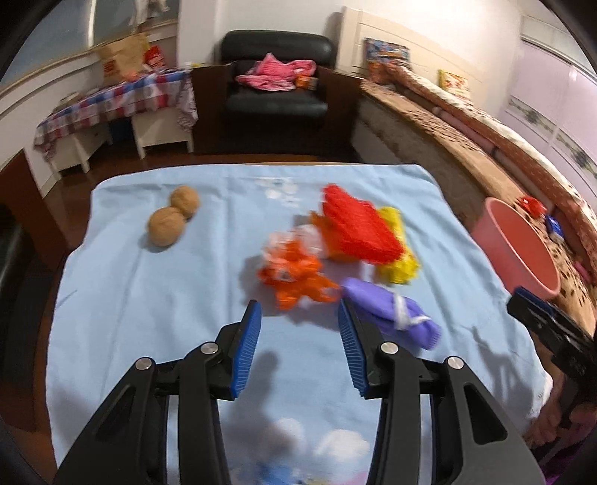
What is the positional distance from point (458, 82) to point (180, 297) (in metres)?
2.455

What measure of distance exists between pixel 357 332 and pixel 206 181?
24.2 centimetres

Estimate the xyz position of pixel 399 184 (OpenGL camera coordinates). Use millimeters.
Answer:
(150, 92, -314)

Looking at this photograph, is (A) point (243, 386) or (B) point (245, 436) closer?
(A) point (243, 386)

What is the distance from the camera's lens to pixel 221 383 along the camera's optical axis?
0.205ft

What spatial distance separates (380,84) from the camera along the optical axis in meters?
1.199

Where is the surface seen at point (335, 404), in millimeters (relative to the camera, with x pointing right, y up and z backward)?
(25, -111, -132)

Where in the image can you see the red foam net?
[358, 223]

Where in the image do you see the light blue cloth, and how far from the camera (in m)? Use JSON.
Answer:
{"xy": [168, 298], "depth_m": 0.165}

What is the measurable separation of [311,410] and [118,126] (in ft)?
6.934

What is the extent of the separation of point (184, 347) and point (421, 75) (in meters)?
2.284

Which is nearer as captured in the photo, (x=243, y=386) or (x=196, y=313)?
(x=243, y=386)

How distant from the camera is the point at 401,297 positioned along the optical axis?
16.9cm

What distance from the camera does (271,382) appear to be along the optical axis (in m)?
0.138

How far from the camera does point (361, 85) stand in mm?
1092

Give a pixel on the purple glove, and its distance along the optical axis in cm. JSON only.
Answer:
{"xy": [392, 309], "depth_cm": 16.0}

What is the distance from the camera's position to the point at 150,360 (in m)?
0.063

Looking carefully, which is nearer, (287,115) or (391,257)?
(391,257)

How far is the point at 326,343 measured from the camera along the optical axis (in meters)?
0.164

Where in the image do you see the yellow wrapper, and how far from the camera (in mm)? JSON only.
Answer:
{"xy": [402, 270], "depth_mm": 199}

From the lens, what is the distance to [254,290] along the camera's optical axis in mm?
185
